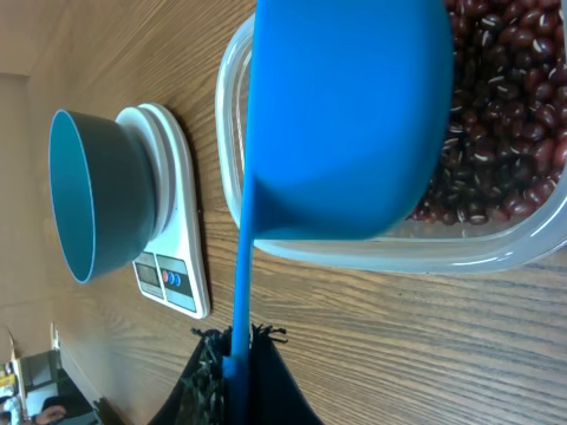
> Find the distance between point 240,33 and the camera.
0.182 m
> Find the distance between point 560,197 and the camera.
0.102 m
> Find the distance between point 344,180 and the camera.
0.101 m
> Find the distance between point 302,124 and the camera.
0.097 m
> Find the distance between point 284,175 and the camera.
0.098 m
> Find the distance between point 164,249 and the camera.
0.389 m
